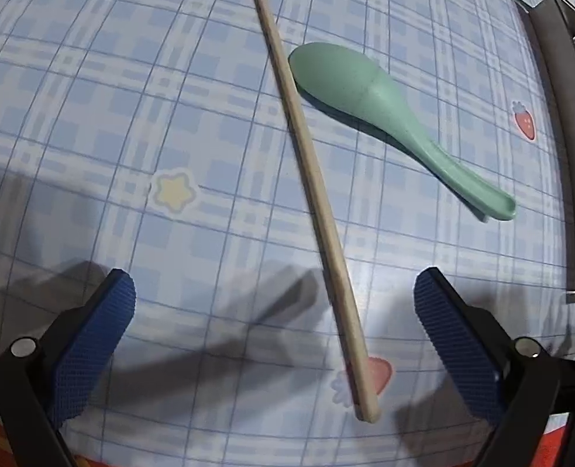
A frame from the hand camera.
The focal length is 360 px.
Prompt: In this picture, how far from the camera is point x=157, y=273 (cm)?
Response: 13.4 cm.

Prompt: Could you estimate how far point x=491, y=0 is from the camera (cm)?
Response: 23.0 cm.

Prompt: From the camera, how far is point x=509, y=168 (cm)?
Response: 19.8 cm.

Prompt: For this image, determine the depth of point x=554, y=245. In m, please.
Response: 0.206 m.

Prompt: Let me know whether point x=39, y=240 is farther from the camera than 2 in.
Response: Yes.

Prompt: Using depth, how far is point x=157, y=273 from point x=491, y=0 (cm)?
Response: 33.1 cm.

